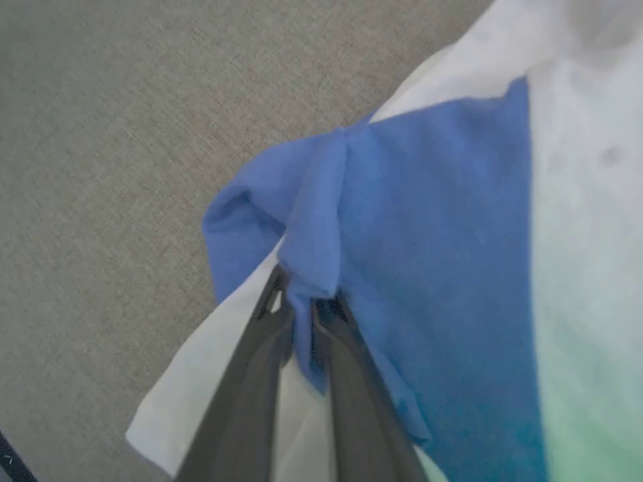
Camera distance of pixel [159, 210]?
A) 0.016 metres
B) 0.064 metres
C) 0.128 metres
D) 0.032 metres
C
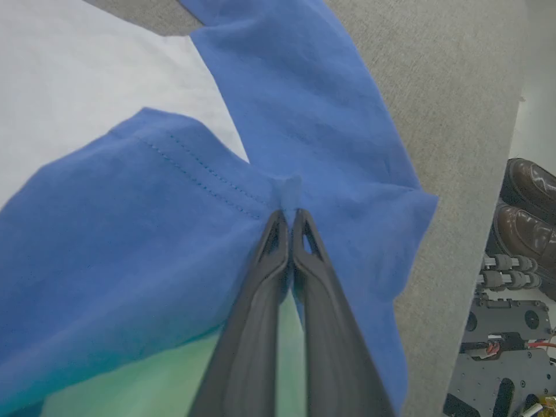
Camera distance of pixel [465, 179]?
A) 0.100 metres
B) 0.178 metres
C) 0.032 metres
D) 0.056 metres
B
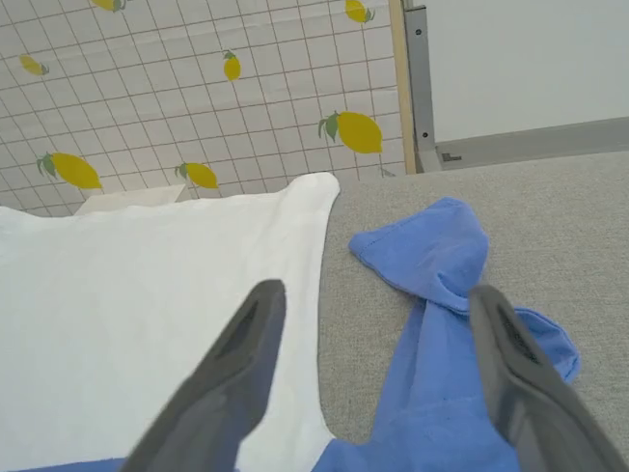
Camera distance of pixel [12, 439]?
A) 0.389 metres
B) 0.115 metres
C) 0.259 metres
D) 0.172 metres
C
